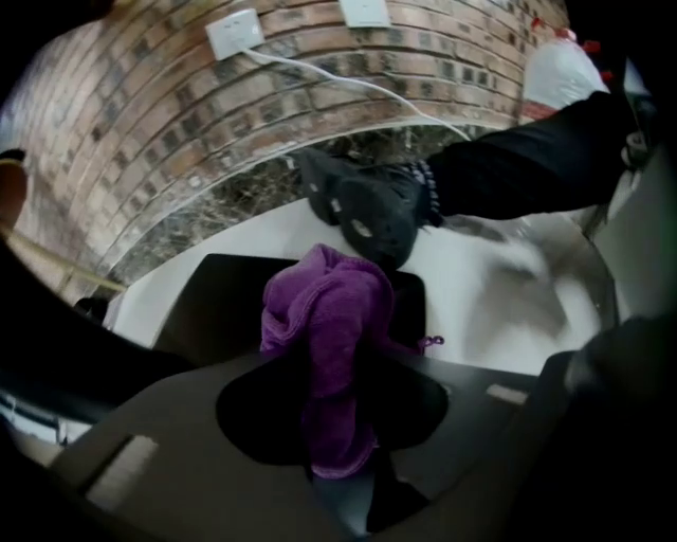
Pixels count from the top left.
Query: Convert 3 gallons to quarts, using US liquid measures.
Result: Three US gallons equal 12 US quarts.
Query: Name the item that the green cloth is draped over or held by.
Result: The cloth is purple, not green.
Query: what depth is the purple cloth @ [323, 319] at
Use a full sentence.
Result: Measured from the camera, the purple cloth @ [323, 319] is 89 mm away.
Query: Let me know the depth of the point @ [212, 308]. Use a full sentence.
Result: The camera is separated from the point @ [212, 308] by 174 mm.
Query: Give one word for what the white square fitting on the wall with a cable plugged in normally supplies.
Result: Electricity
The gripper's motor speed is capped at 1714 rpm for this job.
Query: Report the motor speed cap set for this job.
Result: The motor speed is capped at 1714 rpm.
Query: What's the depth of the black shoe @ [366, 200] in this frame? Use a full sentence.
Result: The depth of the black shoe @ [366, 200] is 156 mm.
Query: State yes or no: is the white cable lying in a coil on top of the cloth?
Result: No, the white cable runs from the wall socket along the brick-patterned wall.
